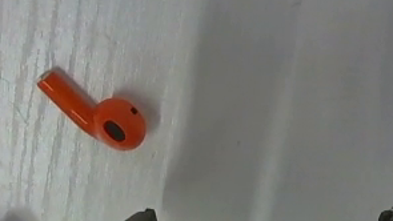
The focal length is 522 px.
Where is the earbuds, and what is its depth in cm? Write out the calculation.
Pixel: (98, 112)
Edge pixels: (39, 82), (146, 136)
Size in the image = √((146 − 39)² + (136 − 82)²) = 120 px
Real size ≈ 3.2 cm
Distance from the camera = focal length × real size ÷ size in the image = 522 × 3.2 ÷ 120 = 13.9 cm
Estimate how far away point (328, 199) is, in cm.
16.5
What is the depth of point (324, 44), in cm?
14.8
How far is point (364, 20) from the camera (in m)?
0.146
